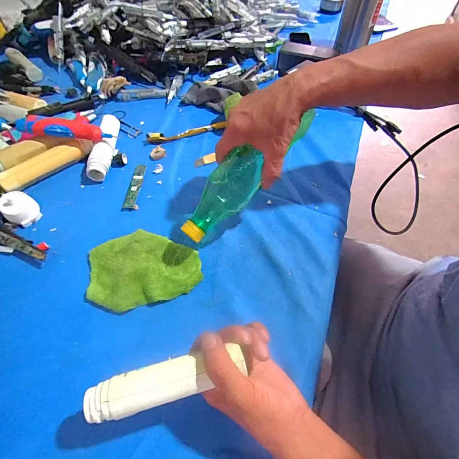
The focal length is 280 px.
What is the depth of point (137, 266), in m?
0.363
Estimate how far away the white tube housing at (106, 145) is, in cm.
49.2
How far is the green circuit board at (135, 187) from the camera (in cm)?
45.9
